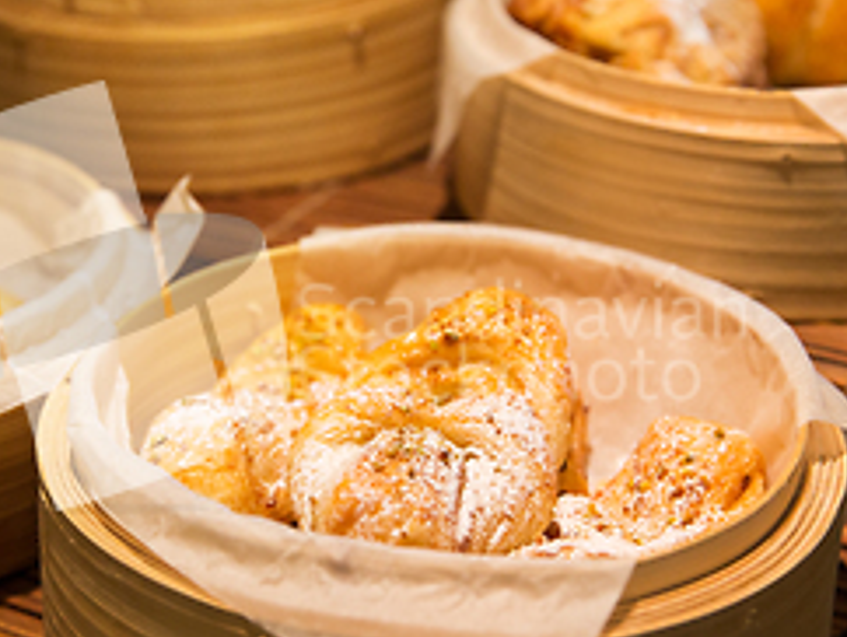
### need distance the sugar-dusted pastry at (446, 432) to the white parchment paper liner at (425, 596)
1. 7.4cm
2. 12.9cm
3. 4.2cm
1.

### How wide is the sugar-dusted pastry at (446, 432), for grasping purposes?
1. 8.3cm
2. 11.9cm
1.

